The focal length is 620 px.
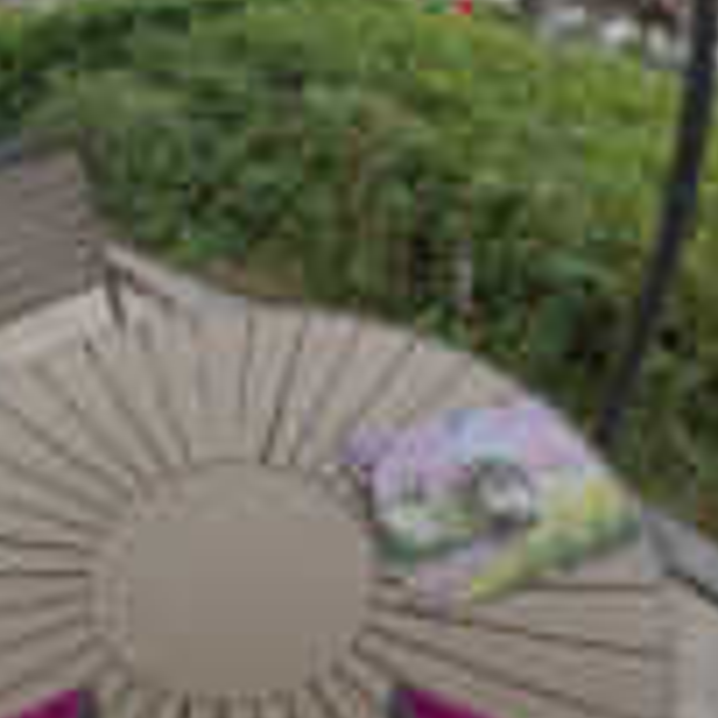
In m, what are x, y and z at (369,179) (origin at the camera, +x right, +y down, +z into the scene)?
(0.055, -0.637, 2.124)

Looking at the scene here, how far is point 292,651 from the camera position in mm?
446

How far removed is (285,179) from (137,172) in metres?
0.701

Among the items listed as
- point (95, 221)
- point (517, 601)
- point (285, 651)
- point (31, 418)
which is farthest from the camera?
point (95, 221)

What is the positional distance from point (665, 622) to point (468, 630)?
20.2cm

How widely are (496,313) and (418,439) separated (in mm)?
1362

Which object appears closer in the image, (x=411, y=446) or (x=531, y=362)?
(x=411, y=446)

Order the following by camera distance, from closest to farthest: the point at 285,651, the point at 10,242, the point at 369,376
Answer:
the point at 285,651
the point at 369,376
the point at 10,242

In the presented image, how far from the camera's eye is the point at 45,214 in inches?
43.50

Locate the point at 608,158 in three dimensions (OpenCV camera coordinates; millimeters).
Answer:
(874, -708, 1910)

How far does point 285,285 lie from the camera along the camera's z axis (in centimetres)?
240.3

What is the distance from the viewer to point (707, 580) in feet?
4.761

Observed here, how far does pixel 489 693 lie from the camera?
1.411 ft

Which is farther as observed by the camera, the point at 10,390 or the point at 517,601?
the point at 10,390

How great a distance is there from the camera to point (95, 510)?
53.7cm

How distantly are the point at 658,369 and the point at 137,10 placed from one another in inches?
143.01

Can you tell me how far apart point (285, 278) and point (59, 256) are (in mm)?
1319

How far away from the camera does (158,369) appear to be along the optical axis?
28.27 inches

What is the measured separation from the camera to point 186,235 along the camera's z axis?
2548mm

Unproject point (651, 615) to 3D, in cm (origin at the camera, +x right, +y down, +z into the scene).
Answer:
(28.6, 22.2, 49.5)

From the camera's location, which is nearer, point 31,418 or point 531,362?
point 31,418

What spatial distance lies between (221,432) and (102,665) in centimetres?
28.6

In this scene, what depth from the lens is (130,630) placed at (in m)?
0.440
